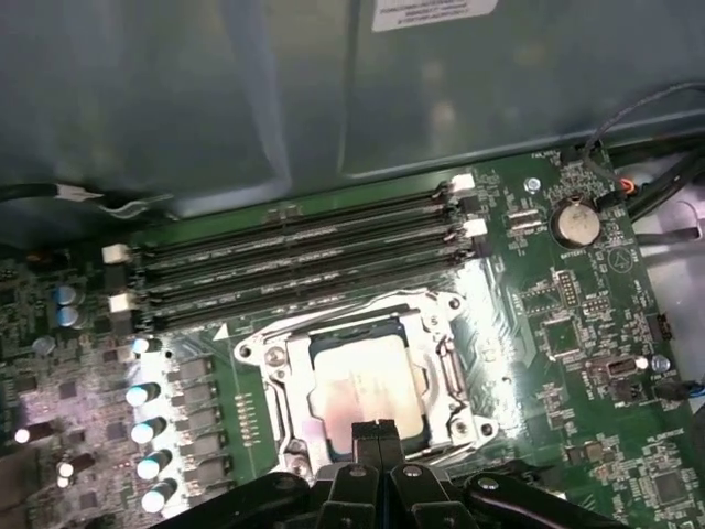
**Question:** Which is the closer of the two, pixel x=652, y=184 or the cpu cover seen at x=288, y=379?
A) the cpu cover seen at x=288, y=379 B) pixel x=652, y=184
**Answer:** A) the cpu cover seen at x=288, y=379

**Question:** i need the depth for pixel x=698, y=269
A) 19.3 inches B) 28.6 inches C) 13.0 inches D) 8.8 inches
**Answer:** D) 8.8 inches

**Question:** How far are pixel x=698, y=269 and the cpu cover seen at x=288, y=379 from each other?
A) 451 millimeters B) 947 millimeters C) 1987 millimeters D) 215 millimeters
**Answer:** D) 215 millimeters

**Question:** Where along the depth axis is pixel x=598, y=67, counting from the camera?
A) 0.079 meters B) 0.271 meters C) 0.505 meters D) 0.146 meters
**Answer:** D) 0.146 meters

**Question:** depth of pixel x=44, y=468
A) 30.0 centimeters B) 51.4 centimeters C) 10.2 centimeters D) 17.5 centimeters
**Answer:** D) 17.5 centimeters

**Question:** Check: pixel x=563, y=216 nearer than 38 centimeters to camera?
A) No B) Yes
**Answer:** B) Yes

